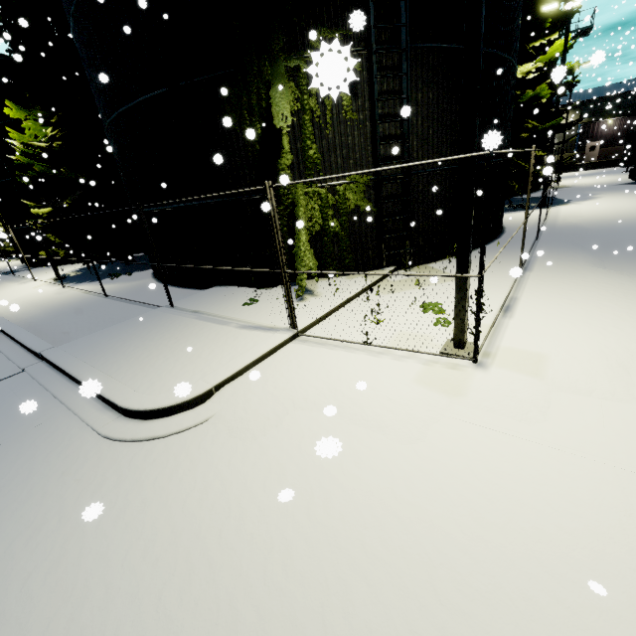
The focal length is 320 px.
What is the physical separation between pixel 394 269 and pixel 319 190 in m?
3.46

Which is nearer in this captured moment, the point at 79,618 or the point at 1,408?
the point at 79,618

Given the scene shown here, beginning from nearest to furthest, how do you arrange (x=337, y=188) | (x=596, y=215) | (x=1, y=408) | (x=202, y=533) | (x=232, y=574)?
(x=232, y=574), (x=202, y=533), (x=1, y=408), (x=337, y=188), (x=596, y=215)

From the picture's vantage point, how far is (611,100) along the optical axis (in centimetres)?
4125

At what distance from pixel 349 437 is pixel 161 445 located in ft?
8.71

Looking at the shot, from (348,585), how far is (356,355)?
3589 millimetres

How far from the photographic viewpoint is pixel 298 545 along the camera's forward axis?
2.98 m

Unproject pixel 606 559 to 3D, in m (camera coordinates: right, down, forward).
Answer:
(2.34, 1.96, 2.57)

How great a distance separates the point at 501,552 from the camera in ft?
8.91

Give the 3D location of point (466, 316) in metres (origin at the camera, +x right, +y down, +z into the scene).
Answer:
(2.45, -0.02, 5.23)

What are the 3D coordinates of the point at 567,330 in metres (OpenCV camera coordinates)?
(4.47, 0.22, 5.69)

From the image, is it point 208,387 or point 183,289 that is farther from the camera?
point 183,289

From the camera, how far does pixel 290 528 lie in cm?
314

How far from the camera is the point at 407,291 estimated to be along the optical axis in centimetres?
863

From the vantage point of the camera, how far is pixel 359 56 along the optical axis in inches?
326

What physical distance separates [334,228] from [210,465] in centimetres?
760

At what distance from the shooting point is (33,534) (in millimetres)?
3457

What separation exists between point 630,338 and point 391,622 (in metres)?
5.72

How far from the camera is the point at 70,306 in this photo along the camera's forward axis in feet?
40.2

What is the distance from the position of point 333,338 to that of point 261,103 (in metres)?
6.67

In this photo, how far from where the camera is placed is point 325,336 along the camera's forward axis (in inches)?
266

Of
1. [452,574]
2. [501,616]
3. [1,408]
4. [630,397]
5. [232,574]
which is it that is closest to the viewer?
[501,616]

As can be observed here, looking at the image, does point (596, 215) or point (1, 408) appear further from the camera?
point (596, 215)
